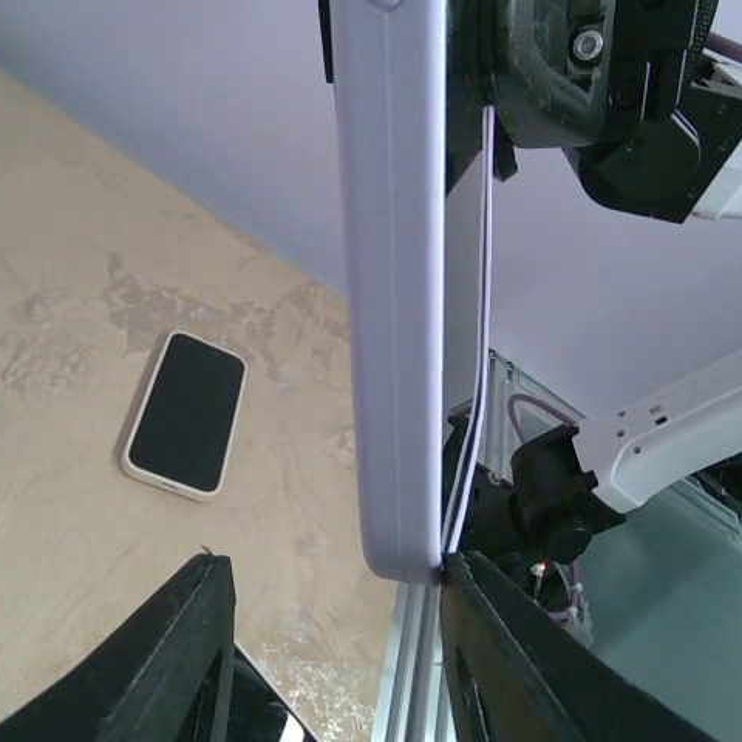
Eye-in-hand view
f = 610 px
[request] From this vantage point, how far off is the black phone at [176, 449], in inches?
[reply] roughly 17.7 in
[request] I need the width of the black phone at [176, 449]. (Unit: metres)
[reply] roughly 0.074 m
